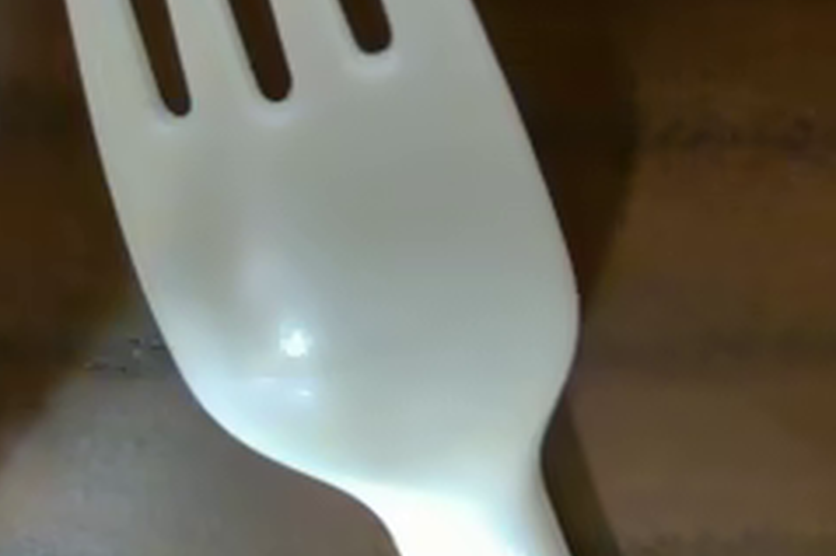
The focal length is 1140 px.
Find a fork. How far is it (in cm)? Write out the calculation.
Position in the image: (337, 218)
Edges: (181, 369), (556, 224)
Span in the image = sqrt((556 - 181)^2 + (369 - 224)^2) = 402 px
Actual span ≈ 2.5 cm
Depth = focal length * actual span / span in the image = 1140 * 2.5 / 402 = 7.1 cm
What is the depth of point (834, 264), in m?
0.079
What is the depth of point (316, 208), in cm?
6.9
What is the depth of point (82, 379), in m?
0.087
